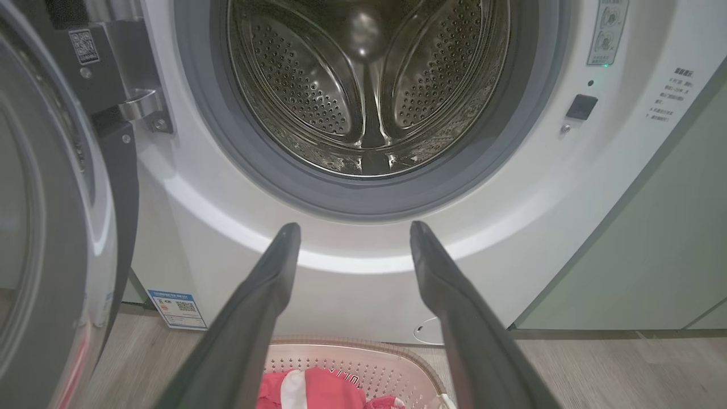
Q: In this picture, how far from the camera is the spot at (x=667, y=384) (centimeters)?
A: 57 cm
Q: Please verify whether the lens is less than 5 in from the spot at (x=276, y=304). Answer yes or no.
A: yes
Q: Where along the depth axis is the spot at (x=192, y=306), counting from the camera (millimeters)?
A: 459 mm
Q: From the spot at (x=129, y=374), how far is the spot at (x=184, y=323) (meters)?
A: 0.12 m
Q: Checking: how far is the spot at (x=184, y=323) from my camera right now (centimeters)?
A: 50 cm
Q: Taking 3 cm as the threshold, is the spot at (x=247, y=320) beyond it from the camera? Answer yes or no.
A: yes
